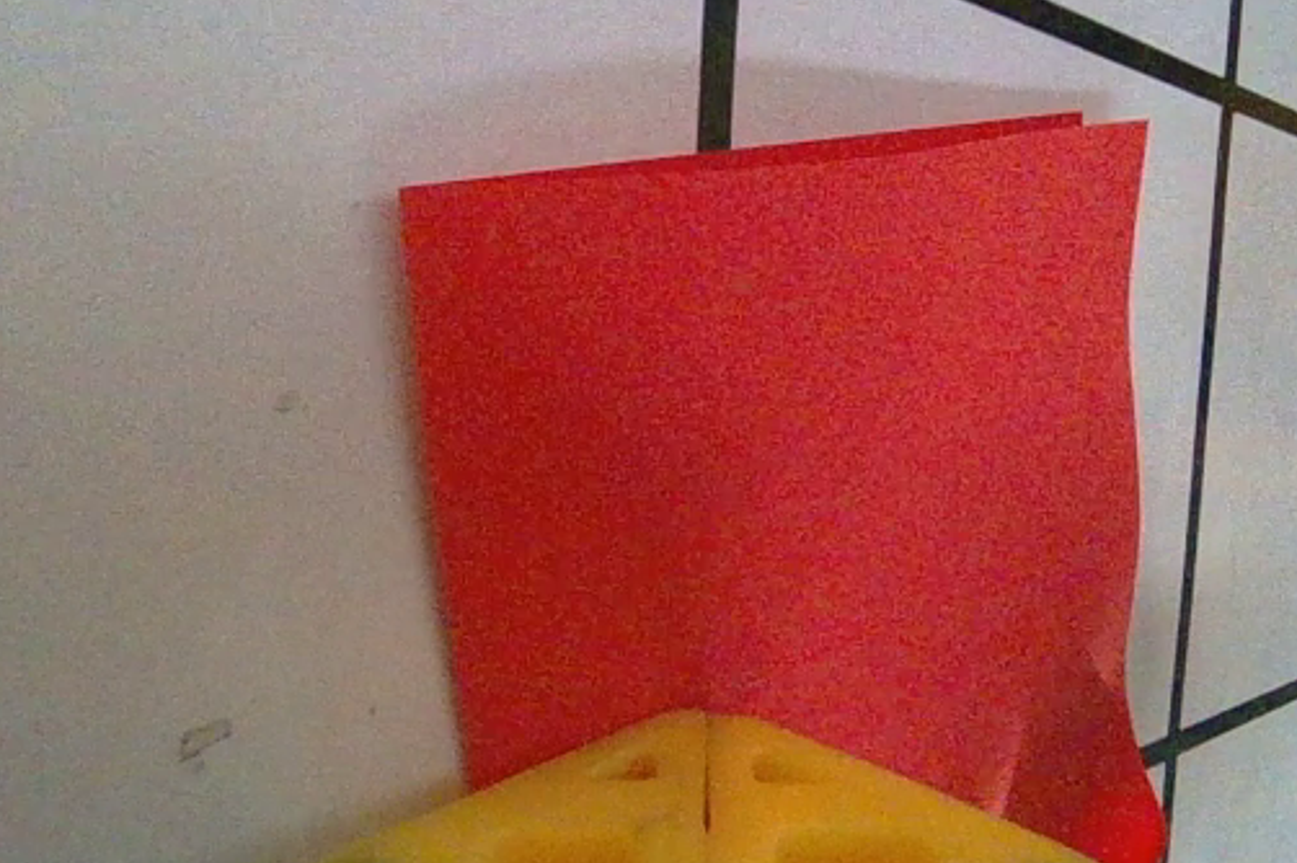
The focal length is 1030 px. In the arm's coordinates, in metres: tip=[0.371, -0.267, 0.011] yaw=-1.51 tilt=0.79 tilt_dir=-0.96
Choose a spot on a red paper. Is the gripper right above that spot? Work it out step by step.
Red paper: at (784, 453)
Going straight down, the gripper lands at: (685, 758)
Error right in the picture ≈ 0.009 m
Error up in the picture ≈ 0.029 m
Picture right, in the arm's axes = (cos(yaw), sin(yaw)) = (cos(-1.51), sin(-1.51)) = (0.061, -0.998)
Picture up, in the arm's axes = (-sin(yaw), cos(yaw)) = (0.998, 0.061)
Move = error right · picture right + error up · picture up = 0.009 · (0.061, -0.998) + 0.029 · (0.998, 0.061) = (0.029, -0.007) m
Goal = tip + move = (0.371, -0.267) + (0.029, -0.007) = (0.400, -0.274) m
Distance to move = √(0.029² + (-0.007)²) = 0.030 m
Lined up (within 0.02 m)? 0.030 ≥ 0.02, so no
